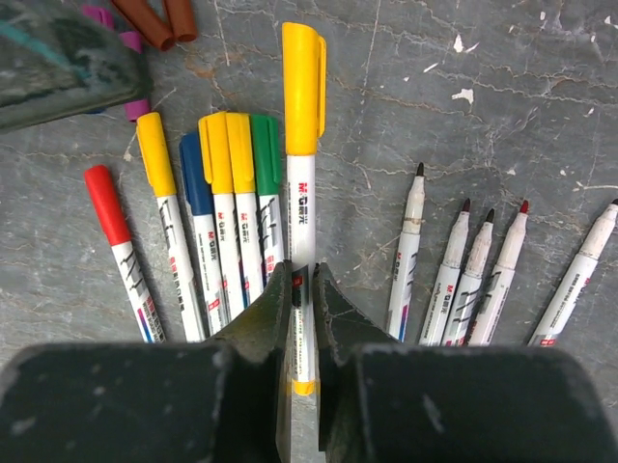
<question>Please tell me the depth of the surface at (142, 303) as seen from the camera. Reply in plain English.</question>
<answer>The surface at (142, 303) sits 0.199 meters from the camera.</answer>
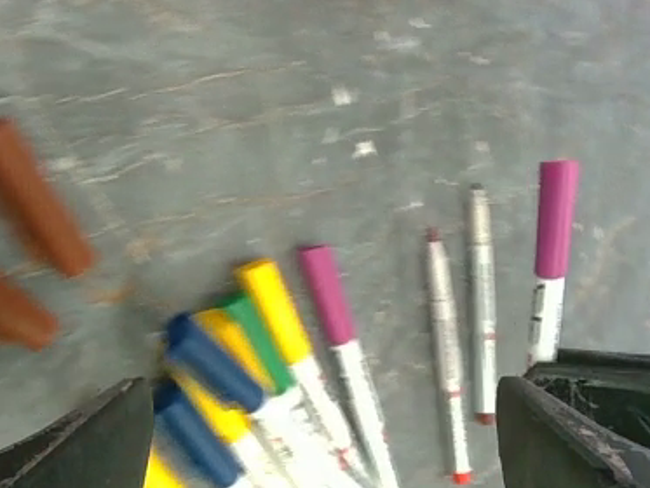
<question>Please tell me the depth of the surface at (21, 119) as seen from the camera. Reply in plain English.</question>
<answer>The surface at (21, 119) sits 0.176 meters from the camera.</answer>
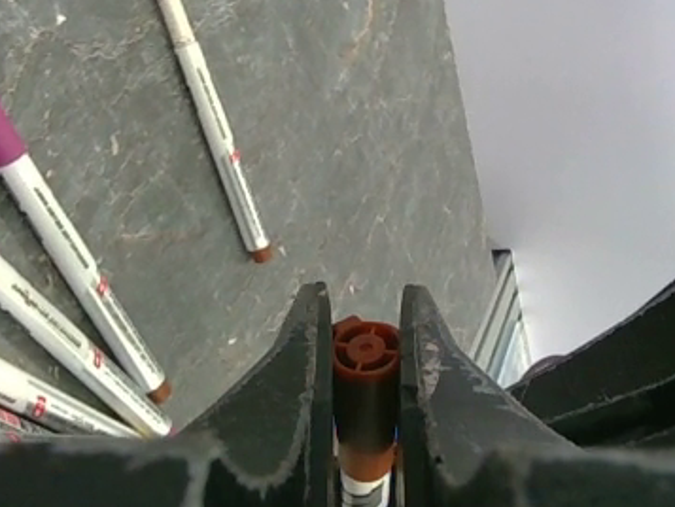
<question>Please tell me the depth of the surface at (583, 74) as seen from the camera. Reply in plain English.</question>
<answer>The surface at (583, 74) sits 0.659 meters from the camera.</answer>
